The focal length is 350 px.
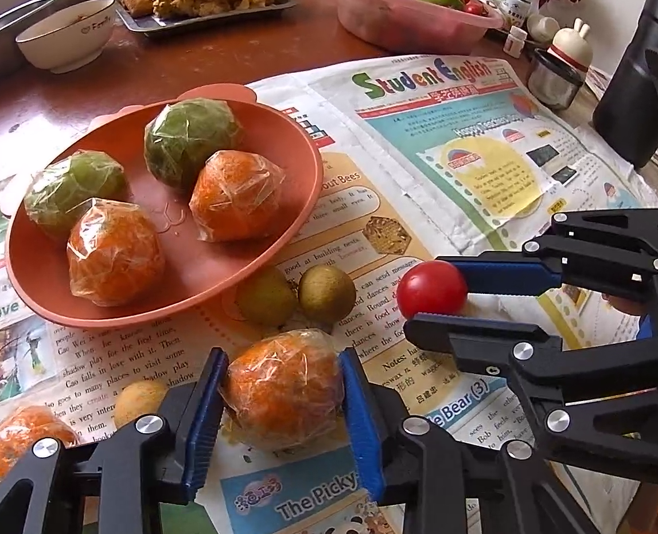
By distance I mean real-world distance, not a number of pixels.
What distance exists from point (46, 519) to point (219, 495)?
0.248ft

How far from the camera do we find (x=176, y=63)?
26.0 cm

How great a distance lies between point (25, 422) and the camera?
0.07 metres

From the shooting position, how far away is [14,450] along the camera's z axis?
0.06 meters

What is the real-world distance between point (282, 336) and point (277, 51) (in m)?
0.29

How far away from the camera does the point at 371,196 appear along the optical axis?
18.9cm

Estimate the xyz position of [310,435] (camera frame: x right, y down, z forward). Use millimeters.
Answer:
(-5, 52, 102)

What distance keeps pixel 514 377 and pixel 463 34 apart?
33.1cm

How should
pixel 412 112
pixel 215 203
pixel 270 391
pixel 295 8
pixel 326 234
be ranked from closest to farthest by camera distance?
pixel 270 391, pixel 215 203, pixel 326 234, pixel 412 112, pixel 295 8

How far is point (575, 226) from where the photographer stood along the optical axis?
13.5 cm

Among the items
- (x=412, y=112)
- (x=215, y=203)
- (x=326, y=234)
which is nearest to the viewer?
(x=215, y=203)

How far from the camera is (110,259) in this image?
0.11 m

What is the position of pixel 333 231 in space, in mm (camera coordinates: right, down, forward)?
(2, -17, 172)

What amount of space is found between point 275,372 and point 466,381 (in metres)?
0.09

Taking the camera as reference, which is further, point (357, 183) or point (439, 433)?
point (357, 183)

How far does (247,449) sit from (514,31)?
1.907 feet

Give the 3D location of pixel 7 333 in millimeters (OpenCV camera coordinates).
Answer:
(-149, 31, 112)

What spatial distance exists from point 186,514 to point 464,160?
25.2cm

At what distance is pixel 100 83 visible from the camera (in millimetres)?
235

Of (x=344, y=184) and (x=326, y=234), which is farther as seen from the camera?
(x=344, y=184)

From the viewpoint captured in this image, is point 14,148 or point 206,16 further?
point 206,16

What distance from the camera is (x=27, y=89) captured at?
23.3 cm

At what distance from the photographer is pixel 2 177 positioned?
16.5 centimetres
